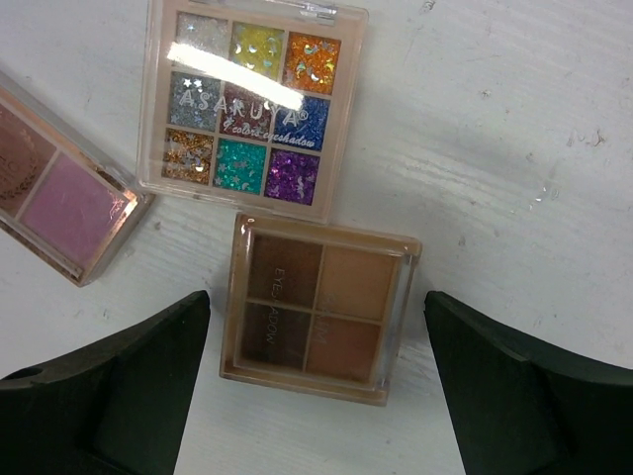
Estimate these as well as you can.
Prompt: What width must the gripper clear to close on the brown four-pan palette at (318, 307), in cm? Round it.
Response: ~7 cm.

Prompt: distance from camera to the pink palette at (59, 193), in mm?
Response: ~144 mm.

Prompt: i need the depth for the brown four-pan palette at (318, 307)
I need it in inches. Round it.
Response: ~6 in.

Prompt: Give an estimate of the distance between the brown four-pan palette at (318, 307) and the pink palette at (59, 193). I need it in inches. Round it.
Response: ~4 in.

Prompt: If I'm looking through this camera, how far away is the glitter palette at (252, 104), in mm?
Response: ~133 mm.

